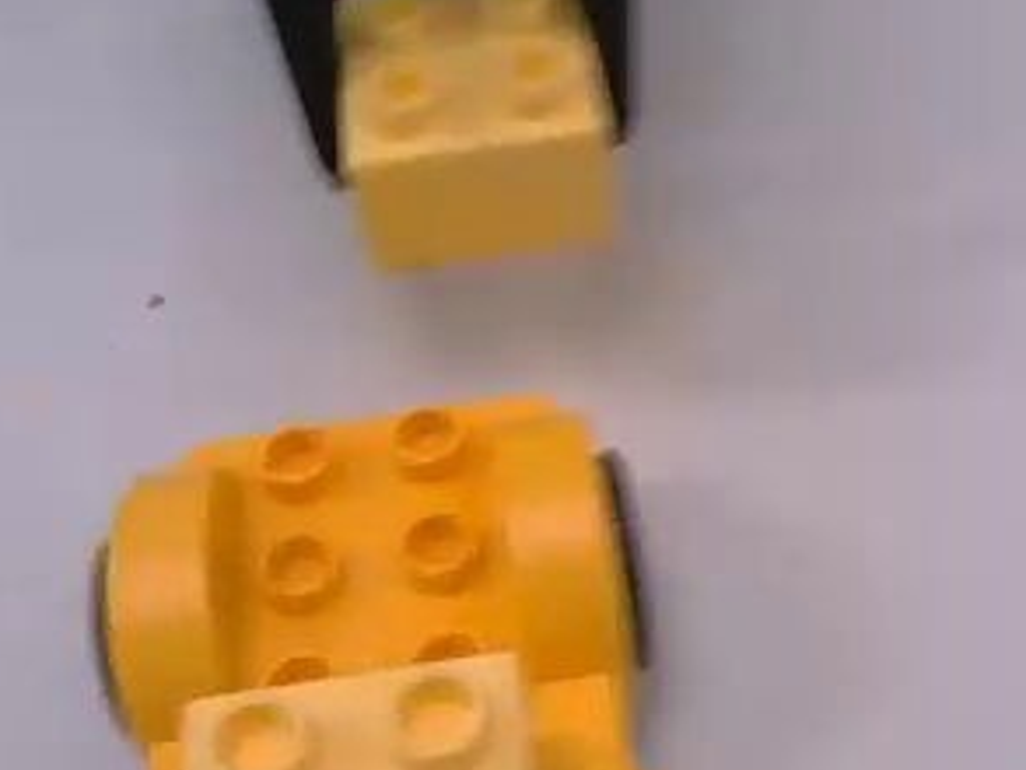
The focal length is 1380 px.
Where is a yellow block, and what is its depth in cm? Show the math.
Location: (474, 99)
Edges: (343, 138), (606, 101)
Apparent size = sqrt((606 - 343)^2 + (138 - 101)^2) = 266 px
Real size: about 3.3 cm
Distance = focal length * real size / apparent size = 1380 * 3.3 / 266 = 17.1 cm
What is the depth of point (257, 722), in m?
0.131
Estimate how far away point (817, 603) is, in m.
0.178
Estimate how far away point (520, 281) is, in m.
0.219
